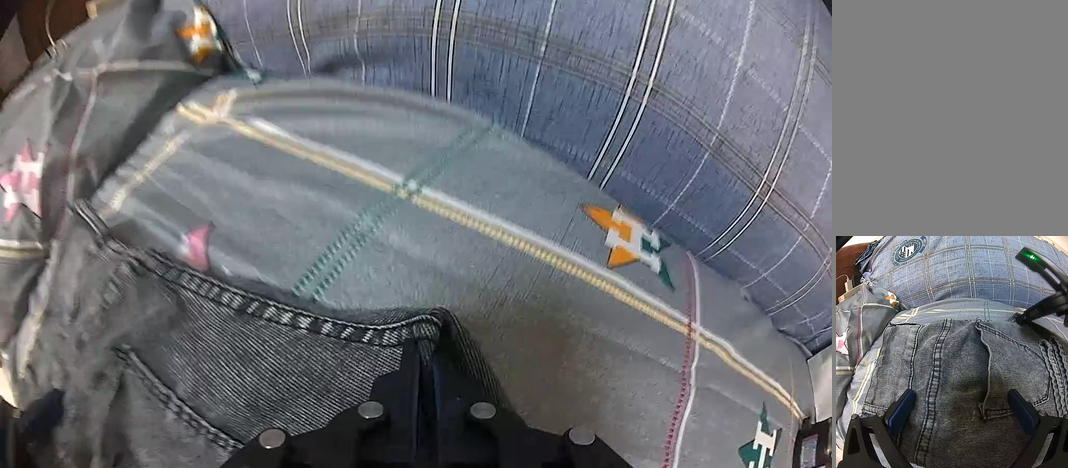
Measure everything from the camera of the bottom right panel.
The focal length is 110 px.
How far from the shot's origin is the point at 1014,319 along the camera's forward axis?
0.196 meters

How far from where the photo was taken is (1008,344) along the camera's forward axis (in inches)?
5.65

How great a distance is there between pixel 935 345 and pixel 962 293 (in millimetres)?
321

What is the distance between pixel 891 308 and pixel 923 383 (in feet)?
1.147

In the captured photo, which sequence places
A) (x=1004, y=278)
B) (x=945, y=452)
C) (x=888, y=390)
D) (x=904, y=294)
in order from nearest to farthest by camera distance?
(x=945, y=452) → (x=888, y=390) → (x=1004, y=278) → (x=904, y=294)

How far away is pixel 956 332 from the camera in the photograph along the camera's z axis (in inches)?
5.71

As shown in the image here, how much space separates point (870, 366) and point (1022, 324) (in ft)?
1.032

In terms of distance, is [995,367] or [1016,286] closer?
[995,367]

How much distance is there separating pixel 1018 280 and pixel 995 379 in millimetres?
423

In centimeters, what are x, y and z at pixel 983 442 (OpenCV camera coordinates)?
(2.7, 8.3, 7.2)

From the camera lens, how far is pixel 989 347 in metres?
0.129

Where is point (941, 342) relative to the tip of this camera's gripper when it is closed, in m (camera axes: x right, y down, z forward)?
(-0.022, -0.054, 0.006)

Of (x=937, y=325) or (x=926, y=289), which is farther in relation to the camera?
(x=926, y=289)

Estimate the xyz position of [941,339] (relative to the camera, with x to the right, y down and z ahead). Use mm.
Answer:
(-13, -16, 137)

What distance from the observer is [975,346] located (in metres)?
0.132

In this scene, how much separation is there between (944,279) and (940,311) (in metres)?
0.149

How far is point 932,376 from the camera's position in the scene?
0.113 m

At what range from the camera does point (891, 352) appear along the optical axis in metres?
0.141

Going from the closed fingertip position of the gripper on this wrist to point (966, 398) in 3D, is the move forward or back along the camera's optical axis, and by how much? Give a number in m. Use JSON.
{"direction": "back", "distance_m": 0.026}

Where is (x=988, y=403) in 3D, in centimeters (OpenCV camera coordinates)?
(3.5, 5.0, 9.4)

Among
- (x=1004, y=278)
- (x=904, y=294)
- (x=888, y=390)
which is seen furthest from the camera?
(x=904, y=294)

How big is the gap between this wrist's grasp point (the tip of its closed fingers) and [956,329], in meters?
0.076

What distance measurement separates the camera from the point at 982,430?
0.081 metres

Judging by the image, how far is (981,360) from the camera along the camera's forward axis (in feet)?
0.397

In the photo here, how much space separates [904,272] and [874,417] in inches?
18.39

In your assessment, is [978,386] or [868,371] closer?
[978,386]

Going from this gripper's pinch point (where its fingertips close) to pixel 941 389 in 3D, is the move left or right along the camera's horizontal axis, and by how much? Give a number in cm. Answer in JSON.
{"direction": "left", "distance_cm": 2.1}
